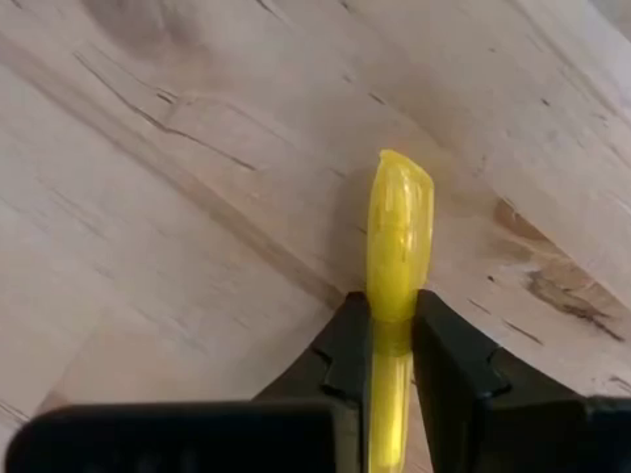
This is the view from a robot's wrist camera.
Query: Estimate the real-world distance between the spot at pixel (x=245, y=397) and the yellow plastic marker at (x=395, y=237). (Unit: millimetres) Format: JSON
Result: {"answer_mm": 49}
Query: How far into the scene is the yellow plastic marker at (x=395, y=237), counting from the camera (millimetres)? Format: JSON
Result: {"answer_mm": 79}
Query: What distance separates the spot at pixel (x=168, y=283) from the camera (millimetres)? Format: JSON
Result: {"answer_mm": 88}
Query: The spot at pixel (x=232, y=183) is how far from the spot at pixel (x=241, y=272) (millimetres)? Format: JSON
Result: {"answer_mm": 18}
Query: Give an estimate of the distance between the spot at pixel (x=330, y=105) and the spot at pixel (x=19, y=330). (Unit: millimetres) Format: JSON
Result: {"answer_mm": 79}
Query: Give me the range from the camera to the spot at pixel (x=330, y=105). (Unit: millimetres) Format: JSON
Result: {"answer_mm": 77}
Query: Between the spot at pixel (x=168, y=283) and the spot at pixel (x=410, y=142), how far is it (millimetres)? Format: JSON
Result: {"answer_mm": 55}
